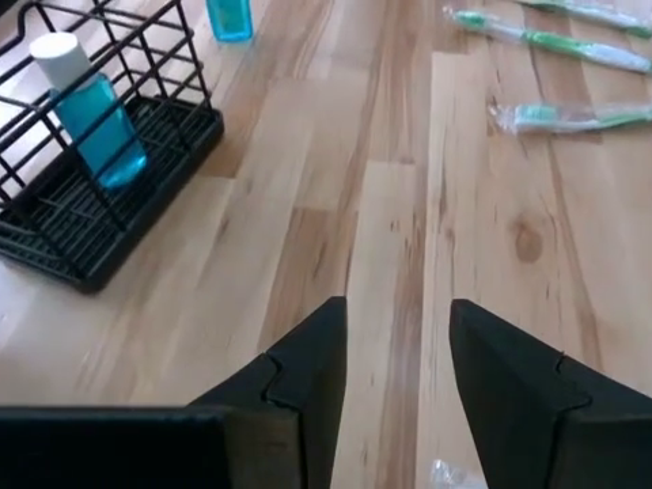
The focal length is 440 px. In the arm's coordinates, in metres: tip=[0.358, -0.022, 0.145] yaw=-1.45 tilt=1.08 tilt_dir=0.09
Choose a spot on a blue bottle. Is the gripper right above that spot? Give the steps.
Blue bottle: at (90, 114)
Spot straight below the gripper: (365, 469)
Error right in the picture ~ -0.152 m
Error up in the picture ~ 0.150 m
Picture right, in the arm's axes = (cos(yaw), sin(yaw)) = (cos(-1.45), sin(-1.45)) = (0.121, -0.993)
Picture up, in the arm's axes = (-sin(yaw), cos(yaw)) = (0.993, 0.121)
Move = error right * picture right + error up * picture up = -0.152 * (0.121, -0.993) + 0.150 * (0.993, 0.121) = (0.131, 0.169) m
Target = tip + move = (0.358, -0.022) + (0.131, 0.169) = (0.489, 0.147) m
Length of the move = sqrt(0.131**2 + 0.169**2) = 0.214 m
Lined up (within 0.02 m)? 0.214 >= 0.02, so no
